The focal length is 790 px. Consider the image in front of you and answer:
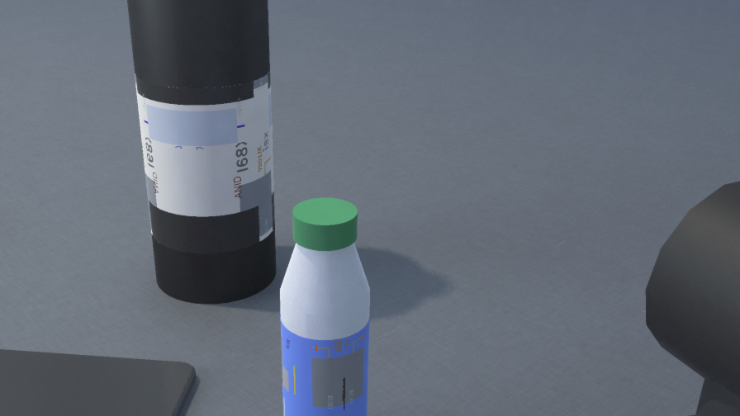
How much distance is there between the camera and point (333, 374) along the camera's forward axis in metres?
0.38

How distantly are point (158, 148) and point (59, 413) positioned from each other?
0.17 meters

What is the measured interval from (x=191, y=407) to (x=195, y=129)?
0.556 ft

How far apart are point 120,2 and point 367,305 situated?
4.353ft

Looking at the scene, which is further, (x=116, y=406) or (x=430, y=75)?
(x=430, y=75)

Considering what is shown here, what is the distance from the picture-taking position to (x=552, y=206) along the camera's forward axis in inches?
28.02

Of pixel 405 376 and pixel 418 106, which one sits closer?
pixel 405 376

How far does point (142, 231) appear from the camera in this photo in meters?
0.65

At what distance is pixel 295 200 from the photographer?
2.330 feet

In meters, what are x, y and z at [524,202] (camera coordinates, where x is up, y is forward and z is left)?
(0.005, 0.718, -0.140)

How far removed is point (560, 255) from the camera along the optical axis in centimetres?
62.8

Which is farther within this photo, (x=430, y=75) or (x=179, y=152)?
(x=430, y=75)

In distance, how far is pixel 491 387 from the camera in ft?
1.55

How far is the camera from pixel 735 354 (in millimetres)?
299

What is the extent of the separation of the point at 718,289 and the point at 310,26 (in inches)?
45.00

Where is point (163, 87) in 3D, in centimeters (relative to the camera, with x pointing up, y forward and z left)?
(7.5, 48.8, 12.8)

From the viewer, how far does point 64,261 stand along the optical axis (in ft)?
1.97
